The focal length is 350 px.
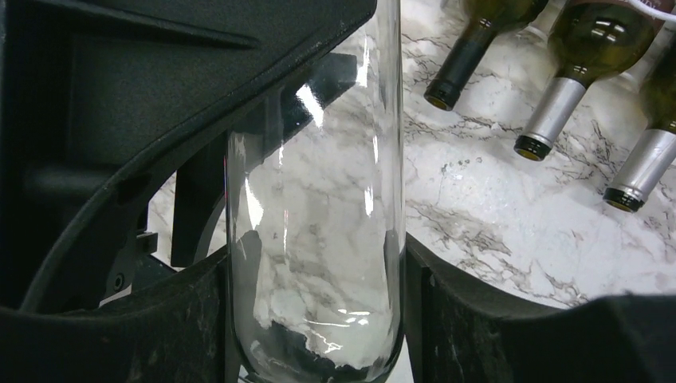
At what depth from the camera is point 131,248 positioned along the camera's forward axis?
0.401 ft

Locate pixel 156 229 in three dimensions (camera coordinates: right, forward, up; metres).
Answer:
(-0.208, 0.390, -0.040)

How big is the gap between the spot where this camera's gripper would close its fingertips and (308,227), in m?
0.04

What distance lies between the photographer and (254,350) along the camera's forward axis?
10.5cm

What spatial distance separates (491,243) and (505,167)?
7.8 centimetres

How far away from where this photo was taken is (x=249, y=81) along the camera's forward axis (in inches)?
3.37

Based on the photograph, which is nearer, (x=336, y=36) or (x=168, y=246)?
(x=336, y=36)

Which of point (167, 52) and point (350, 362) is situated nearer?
point (167, 52)

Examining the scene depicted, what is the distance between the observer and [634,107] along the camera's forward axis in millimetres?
335

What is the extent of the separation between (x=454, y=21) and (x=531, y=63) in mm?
88

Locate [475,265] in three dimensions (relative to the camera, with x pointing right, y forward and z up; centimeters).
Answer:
(14.0, 35.6, -7.4)

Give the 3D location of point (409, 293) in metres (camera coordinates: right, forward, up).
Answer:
(0.022, 0.110, -0.032)

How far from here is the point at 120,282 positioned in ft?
0.37

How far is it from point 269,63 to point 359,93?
0.109 ft

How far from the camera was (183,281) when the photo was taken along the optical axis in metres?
0.09

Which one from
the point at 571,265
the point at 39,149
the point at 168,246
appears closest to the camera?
the point at 39,149

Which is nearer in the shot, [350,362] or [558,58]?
[350,362]

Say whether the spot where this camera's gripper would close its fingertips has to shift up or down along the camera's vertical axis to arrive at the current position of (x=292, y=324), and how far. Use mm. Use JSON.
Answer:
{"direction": "down", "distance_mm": 21}

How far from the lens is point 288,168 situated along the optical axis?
0.357 feet

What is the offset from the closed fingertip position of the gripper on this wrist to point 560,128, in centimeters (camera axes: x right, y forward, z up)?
(19.2, 14.2, 7.5)

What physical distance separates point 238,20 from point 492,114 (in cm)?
32.2

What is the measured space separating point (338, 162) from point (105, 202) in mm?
63

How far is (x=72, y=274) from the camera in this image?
0.260 ft

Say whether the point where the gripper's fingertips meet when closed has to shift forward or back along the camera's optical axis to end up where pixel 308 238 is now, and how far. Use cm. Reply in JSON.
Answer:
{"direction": "back", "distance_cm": 4.0}

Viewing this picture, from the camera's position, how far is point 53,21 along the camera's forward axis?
77 millimetres

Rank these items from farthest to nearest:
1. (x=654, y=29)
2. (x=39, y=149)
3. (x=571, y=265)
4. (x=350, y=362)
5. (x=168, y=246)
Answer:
(x=168, y=246), (x=571, y=265), (x=654, y=29), (x=350, y=362), (x=39, y=149)

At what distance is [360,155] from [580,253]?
340mm
